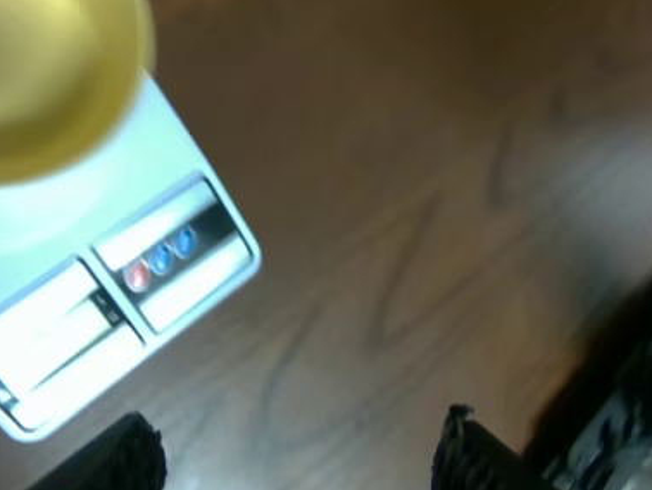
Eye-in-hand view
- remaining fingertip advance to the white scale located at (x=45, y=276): 154 mm
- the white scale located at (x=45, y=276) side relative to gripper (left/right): left
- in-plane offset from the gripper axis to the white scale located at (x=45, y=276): 118 mm to the left; 51 mm down
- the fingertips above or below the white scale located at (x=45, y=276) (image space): below
